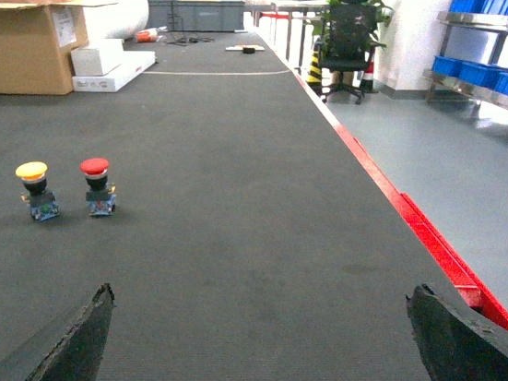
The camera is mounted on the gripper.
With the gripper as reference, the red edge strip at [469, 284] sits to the right.
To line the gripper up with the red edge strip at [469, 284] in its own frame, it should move 26.7 cm right and 21.4 cm down.
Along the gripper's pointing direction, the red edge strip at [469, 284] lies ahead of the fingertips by 25.2 cm.
